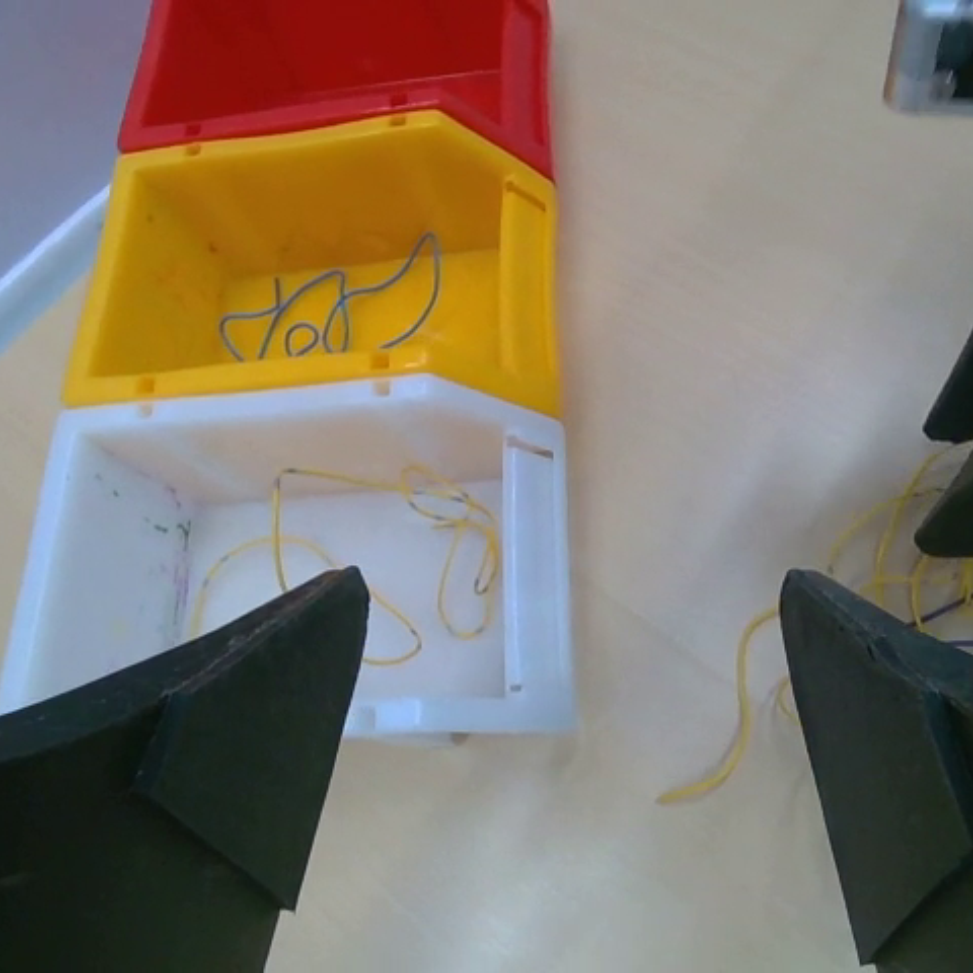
Query: Compute the distance along the gripper's forward axis from the finger tips to the red bin at pixel x=228, y=69.
Result: In the pointing direction, the distance still to close between the jaws and the red bin at pixel x=228, y=69 is 332 millimetres.
Query: Do I correct left or right to get aligned with the white bin at pixel x=157, y=487?
Result: In the photo, the white bin at pixel x=157, y=487 is found to the left of the gripper.
Query: How far do I need to slide sideways to line up with the red bin at pixel x=228, y=69?
Result: Measured left/right from the fingertips, the red bin at pixel x=228, y=69 sits 180 millimetres to the left.
Query: Depth to the yellow bin at pixel x=373, y=248, please.
Result: The yellow bin at pixel x=373, y=248 has a depth from the camera of 377 millimetres.
Query: How far ahead along the tool axis is the white bin at pixel x=157, y=487 from the TCP?
Result: Only counting the approach direction, the white bin at pixel x=157, y=487 is forward of the fingertip plane by 127 millimetres.
Query: Does the yellow bin at pixel x=373, y=248 lie left or right of the jaws?
Result: To reach the yellow bin at pixel x=373, y=248, the hand has to go left.
